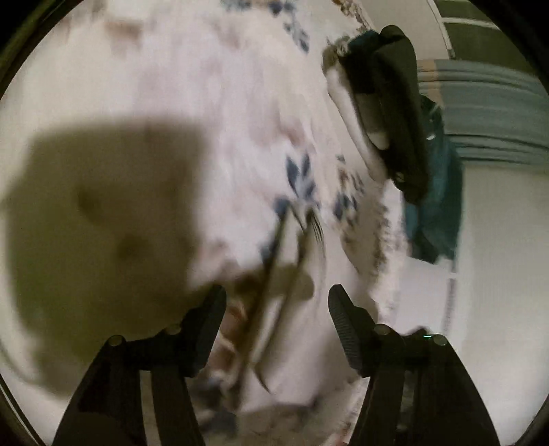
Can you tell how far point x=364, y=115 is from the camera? around 27.5 cm
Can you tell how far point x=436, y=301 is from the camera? around 79.9 cm
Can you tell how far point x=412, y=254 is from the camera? around 97.0 cm
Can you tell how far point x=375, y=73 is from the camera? around 20.1 cm
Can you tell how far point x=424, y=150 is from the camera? around 27.1 cm
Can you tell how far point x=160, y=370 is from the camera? around 5.5 cm
